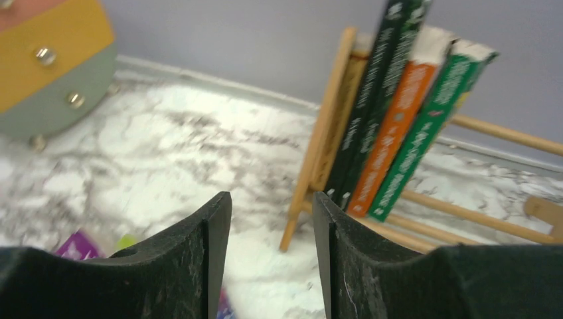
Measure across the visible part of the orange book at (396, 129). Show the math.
Actual span: about 22.2 cm
Opposite edges: (360, 216), (439, 28)
Apparent span = sqrt((439 - 360)^2 + (216 - 28)^2) = 204 px
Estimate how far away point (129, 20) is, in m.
0.518
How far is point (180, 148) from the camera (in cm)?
47.0
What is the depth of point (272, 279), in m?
0.368
